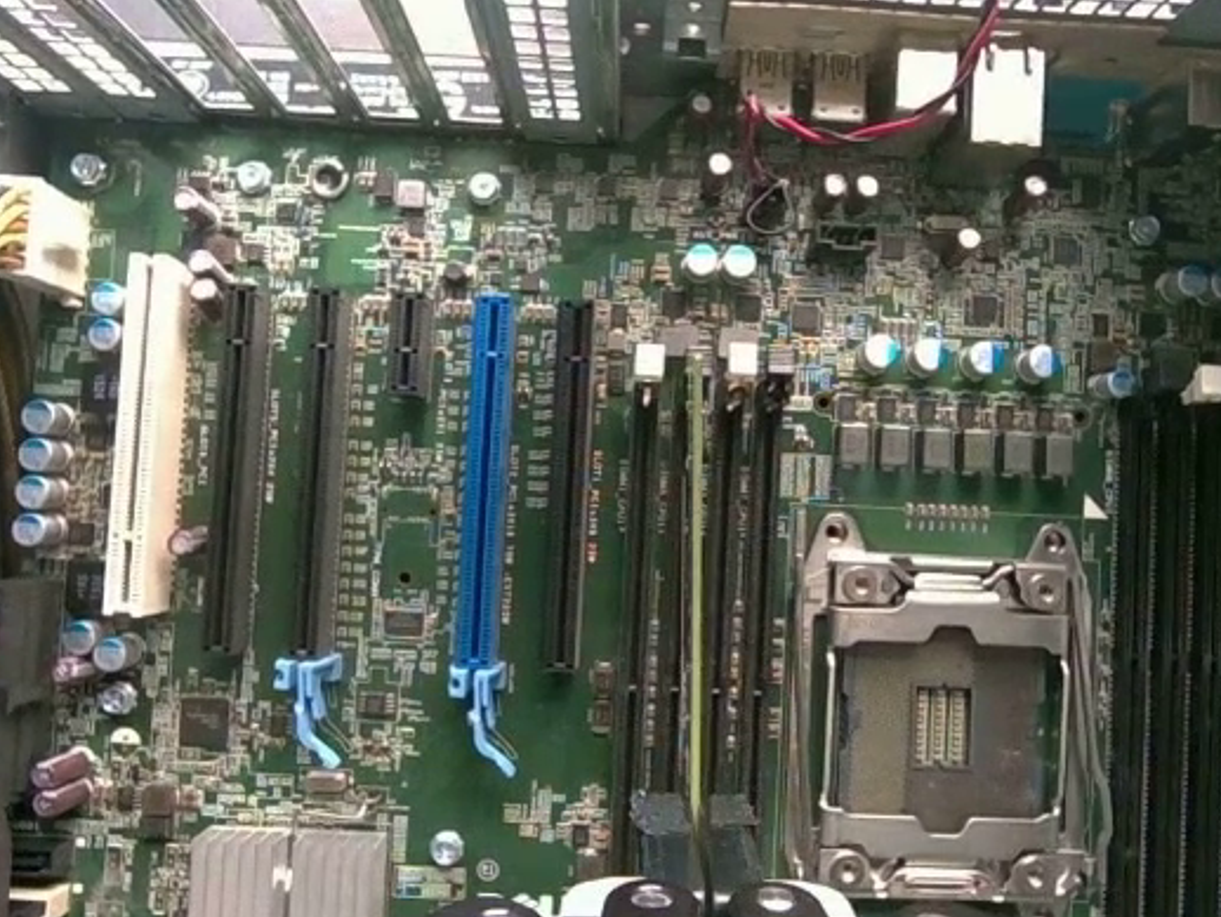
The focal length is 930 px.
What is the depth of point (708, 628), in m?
0.23
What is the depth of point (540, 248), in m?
0.24
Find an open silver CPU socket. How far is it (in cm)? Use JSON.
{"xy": [946, 706], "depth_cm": 23.4}
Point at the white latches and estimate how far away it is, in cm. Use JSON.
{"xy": [651, 361], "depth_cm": 21.7}
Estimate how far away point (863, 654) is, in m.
0.23
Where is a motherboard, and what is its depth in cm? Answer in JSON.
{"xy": [394, 607], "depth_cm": 23.3}
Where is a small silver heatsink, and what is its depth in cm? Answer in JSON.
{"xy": [284, 904], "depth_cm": 22.1}
